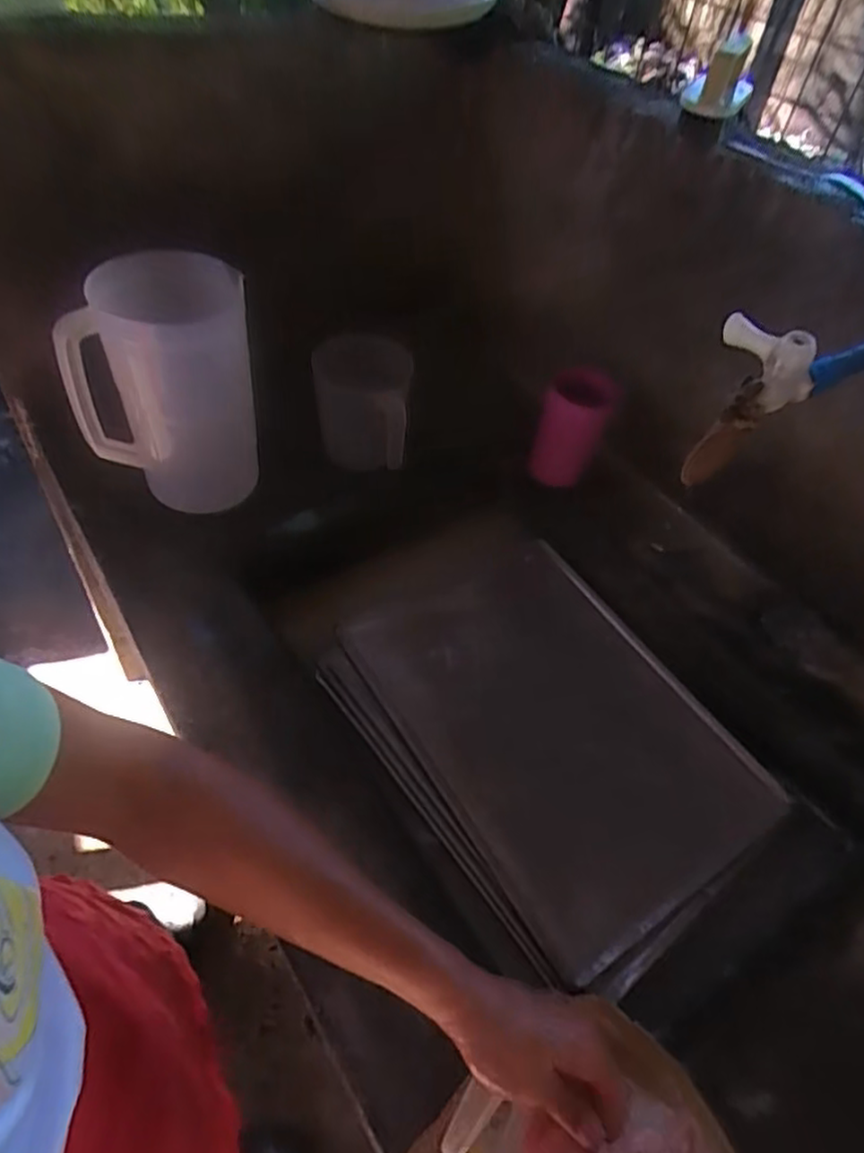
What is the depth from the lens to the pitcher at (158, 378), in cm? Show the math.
Edges: (178, 250), (179, 512)
True size parallel to the image plane ≈ 29.9 cm
Size in the image = √((179 − 178)² + (512 − 250)²) = 262 px
Focal length ≈ 670 px
Depth = focal length × true size / size in the image = 670 × 29.9 / 262 = 76.5 cm
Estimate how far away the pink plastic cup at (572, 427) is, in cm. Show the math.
Edges: (594, 370), (543, 485)
True size parallel to the image plane ≈ 17.2 cm
Size in the image = √((594 − 543)² + (485 − 370)²) = 126 px
Depth = focal length × true size / size in the image = 670 × 17.2 / 126 = 91.5 cm
